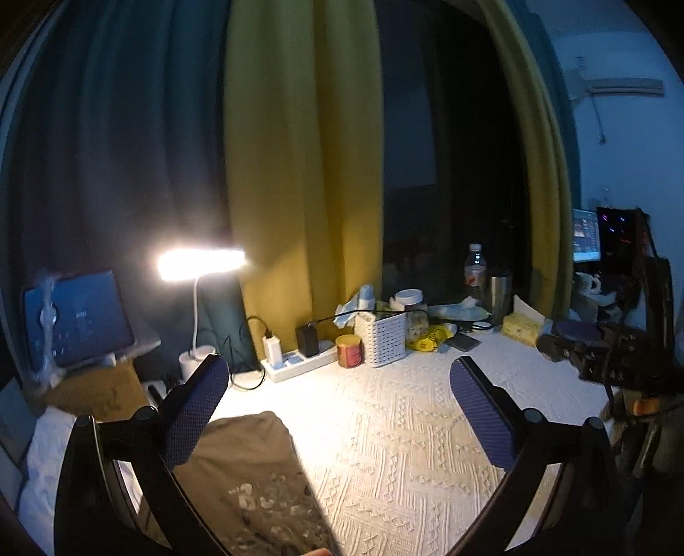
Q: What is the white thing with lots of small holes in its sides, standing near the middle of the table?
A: It is a small white basket holding assorted items.
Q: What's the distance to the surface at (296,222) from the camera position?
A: 19.5 inches.
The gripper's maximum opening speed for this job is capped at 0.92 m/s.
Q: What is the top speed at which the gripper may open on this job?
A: The gripper may open at up to 0.92 m/s.
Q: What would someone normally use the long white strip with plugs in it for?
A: Powering several electrical devices
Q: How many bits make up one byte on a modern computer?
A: Eight bits
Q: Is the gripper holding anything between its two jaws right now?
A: No, nothing is between the jaws
